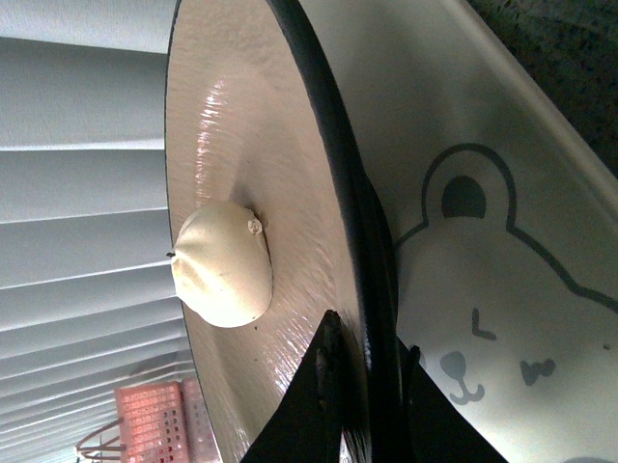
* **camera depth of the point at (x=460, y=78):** 10.7 cm
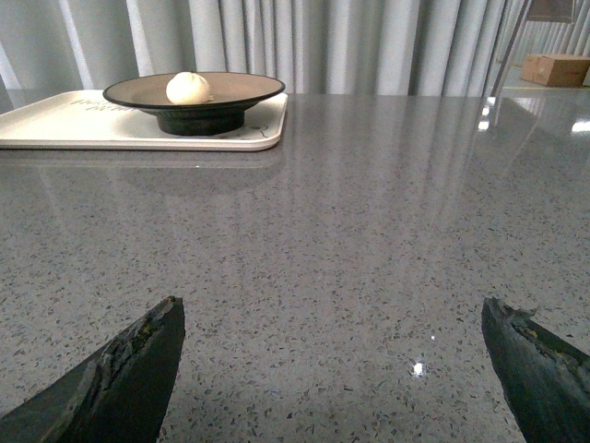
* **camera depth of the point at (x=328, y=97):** 70.6 cm
